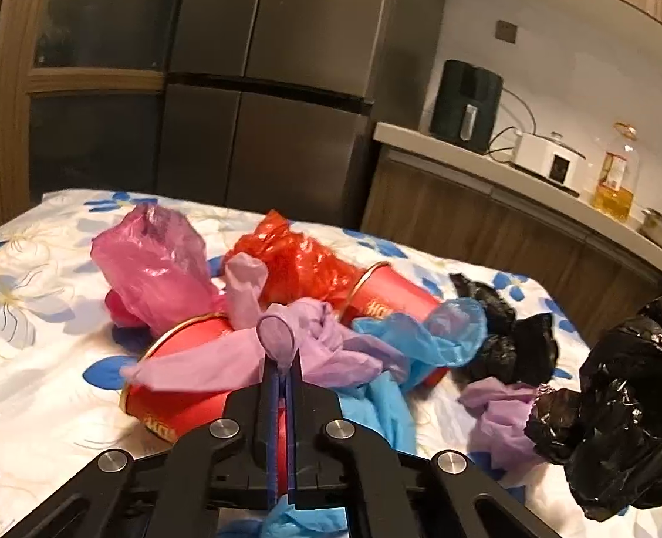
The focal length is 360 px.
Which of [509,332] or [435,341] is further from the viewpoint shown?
[509,332]

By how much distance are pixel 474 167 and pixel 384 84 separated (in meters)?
0.321

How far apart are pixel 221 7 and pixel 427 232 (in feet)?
2.966

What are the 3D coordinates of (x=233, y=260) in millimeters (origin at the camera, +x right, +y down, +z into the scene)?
(-47, -4, 171)

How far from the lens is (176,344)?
5.69 inches

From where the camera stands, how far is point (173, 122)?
1050 mm

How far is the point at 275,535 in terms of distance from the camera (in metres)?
0.113

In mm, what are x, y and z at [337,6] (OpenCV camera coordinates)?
(40, -649, 714)

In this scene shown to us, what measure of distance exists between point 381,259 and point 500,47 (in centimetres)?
128.0

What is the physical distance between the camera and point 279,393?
0.101 metres

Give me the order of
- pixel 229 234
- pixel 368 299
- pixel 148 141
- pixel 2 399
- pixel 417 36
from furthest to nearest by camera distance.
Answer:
pixel 148 141, pixel 417 36, pixel 229 234, pixel 368 299, pixel 2 399

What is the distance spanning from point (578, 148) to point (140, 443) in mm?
1566

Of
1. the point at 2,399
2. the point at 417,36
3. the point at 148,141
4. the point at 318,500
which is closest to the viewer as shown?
the point at 318,500

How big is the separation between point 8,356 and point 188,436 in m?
0.179

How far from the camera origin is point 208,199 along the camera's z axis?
1.078 metres

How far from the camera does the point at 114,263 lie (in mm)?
168

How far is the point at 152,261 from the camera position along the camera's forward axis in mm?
178

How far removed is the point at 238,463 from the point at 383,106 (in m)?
0.995

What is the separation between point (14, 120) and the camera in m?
0.622

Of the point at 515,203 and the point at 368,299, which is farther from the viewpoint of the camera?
the point at 515,203

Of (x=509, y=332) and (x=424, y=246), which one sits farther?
(x=424, y=246)

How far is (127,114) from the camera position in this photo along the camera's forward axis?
0.995 meters

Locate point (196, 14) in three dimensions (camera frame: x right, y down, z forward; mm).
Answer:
(-396, -820, 872)
